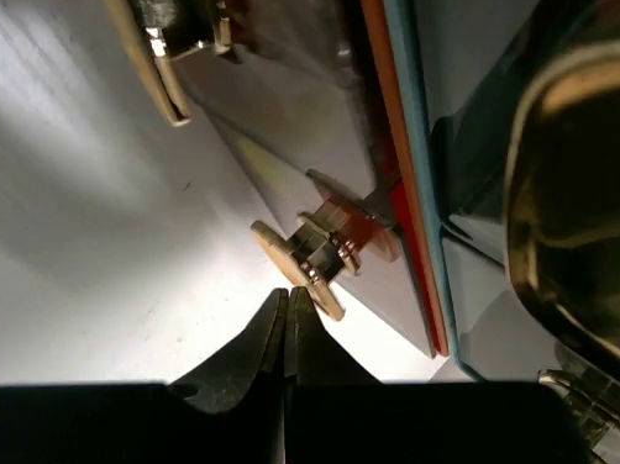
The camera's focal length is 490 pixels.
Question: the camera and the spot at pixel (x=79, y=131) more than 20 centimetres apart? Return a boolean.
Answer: false

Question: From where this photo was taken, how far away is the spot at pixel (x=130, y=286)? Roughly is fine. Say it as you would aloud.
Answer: fourteen centimetres

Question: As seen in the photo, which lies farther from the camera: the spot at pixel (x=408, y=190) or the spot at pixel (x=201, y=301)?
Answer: the spot at pixel (x=201, y=301)

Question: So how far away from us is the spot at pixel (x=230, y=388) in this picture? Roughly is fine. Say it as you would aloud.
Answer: eight centimetres

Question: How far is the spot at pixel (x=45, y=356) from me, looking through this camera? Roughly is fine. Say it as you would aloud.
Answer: thirteen centimetres

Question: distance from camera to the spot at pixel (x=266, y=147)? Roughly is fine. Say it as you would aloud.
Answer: thirteen centimetres

